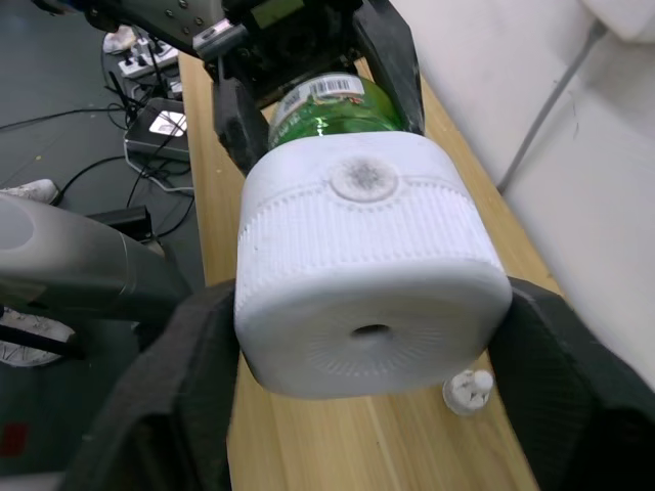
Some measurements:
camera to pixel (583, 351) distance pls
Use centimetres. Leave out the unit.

6.5

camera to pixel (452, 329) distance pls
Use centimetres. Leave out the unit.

8.5

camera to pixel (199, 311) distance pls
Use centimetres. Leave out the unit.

7.9

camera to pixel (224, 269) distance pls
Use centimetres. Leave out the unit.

35.6

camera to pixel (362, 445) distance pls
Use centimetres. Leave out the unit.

29.0

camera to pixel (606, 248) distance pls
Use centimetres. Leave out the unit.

30.1

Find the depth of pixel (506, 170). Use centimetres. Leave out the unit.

39.6

